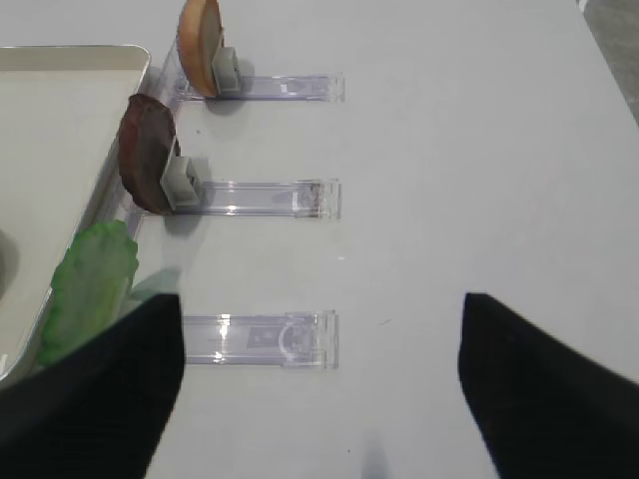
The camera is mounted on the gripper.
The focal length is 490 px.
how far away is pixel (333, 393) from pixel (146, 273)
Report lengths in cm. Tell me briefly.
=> The estimated distance from pixel (333, 393) to pixel (146, 273) is 17.2 centimetres.
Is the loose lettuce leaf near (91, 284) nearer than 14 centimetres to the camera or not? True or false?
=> False.
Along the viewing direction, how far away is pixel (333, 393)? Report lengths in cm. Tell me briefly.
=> Measured from the camera, pixel (333, 393) is 31.8 centimetres away.
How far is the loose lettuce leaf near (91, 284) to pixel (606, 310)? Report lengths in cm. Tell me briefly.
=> A string stretched from the loose lettuce leaf near (91, 284) to pixel (606, 310) would measure 34.1 centimetres.
